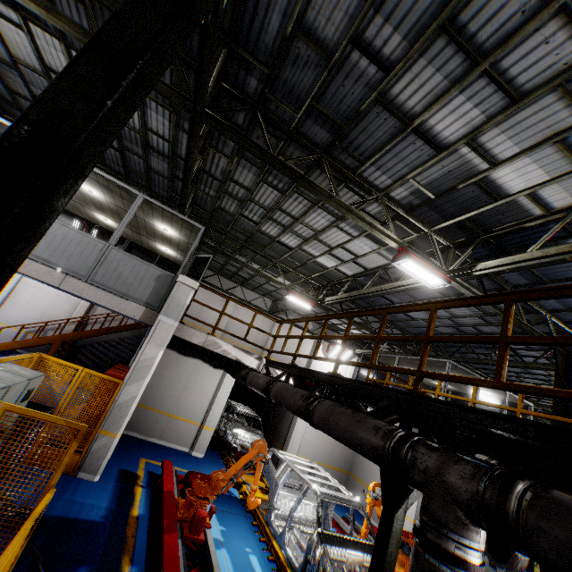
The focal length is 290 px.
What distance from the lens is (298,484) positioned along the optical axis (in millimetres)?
8805

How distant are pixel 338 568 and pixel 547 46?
29.5 feet

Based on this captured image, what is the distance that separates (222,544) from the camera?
6426 millimetres

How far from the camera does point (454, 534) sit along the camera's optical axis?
7.48 ft

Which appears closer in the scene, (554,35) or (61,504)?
(554,35)

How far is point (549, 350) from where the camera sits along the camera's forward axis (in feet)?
38.5

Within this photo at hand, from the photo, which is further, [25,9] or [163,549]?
[25,9]

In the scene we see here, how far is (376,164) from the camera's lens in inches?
273

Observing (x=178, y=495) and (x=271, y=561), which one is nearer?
(x=271, y=561)

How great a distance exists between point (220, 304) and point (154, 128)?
13.4 meters

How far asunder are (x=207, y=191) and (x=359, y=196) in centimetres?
601

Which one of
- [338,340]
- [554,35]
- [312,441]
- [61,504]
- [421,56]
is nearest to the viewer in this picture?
[554,35]

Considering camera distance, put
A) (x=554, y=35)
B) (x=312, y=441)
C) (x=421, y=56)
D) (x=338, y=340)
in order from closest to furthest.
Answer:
(x=554, y=35) < (x=421, y=56) < (x=312, y=441) < (x=338, y=340)

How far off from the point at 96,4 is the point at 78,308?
1589 cm

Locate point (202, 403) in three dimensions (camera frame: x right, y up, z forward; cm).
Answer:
(-339, -477, 1160)

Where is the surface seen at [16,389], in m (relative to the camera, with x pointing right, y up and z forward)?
(-4.25, -1.63, 4.52)

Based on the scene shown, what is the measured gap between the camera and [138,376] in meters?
7.52

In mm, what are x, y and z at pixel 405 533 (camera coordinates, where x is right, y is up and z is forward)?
(3338, -6912, 8000)

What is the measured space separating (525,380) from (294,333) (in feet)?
49.4

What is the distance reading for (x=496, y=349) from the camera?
1452 cm

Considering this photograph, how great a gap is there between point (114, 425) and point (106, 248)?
4690 mm

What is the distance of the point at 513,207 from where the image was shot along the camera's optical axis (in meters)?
6.62

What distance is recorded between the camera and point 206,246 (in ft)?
43.3
